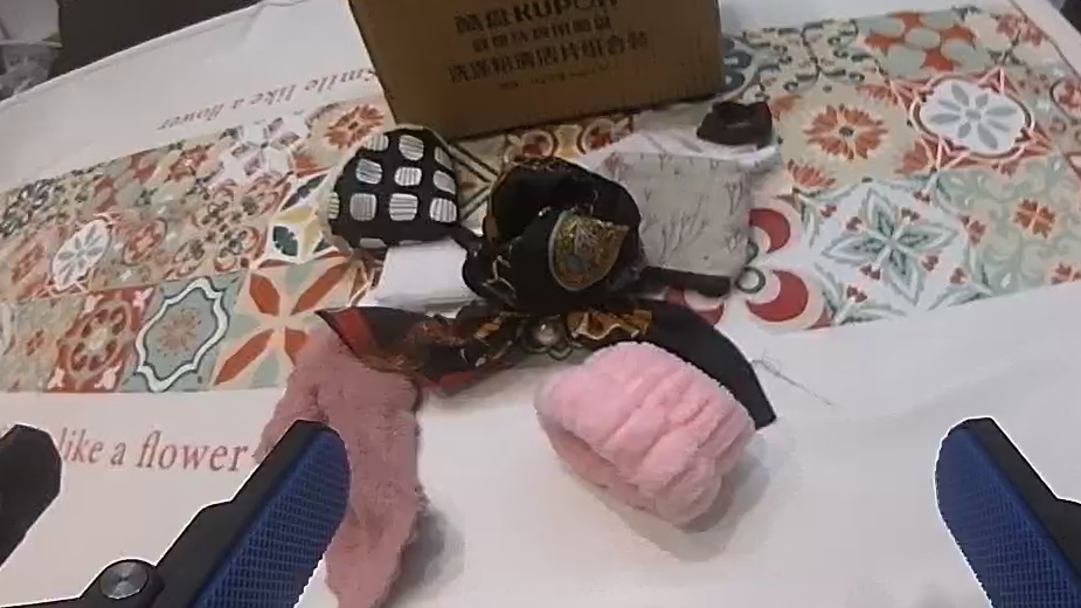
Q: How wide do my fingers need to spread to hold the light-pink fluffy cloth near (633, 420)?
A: 7.8 cm.
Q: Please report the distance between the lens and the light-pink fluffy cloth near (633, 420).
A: 26.5 cm.
